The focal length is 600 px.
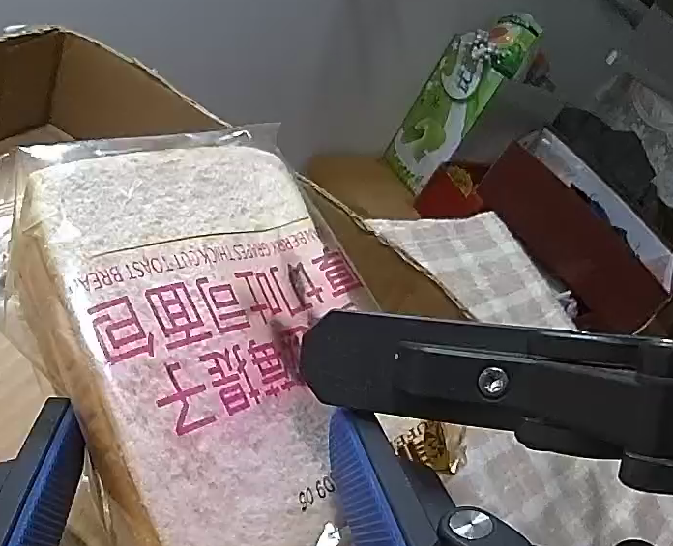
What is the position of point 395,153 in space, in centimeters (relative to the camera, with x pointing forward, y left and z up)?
(92.0, -9.5, 18.6)

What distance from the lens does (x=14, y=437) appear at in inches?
7.02

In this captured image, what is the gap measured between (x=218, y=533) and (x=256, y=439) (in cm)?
2.1

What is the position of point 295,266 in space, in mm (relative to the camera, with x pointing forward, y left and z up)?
(144, 10, 2)

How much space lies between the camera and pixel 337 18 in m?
0.690

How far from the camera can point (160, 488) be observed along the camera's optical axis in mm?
96

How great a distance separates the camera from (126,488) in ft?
0.313

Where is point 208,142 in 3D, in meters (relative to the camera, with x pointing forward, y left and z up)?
(0.151, 0.033, 0.034)

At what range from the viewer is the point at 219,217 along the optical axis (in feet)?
0.450

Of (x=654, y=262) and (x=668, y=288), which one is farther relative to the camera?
(x=654, y=262)

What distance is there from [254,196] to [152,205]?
0.095 ft

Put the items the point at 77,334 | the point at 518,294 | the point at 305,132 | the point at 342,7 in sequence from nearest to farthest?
the point at 77,334
the point at 518,294
the point at 342,7
the point at 305,132

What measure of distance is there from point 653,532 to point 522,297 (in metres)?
0.179

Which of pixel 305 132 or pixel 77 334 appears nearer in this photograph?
pixel 77 334

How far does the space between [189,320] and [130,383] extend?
20mm

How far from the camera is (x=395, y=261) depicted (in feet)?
0.810

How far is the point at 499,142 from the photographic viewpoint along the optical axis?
0.853 metres

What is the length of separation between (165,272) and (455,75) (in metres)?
0.780

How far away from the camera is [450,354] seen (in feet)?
0.324

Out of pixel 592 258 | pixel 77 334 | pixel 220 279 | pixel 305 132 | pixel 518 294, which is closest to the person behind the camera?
pixel 77 334

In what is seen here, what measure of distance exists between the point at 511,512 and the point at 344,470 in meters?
0.201

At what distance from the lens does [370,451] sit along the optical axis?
0.099 meters
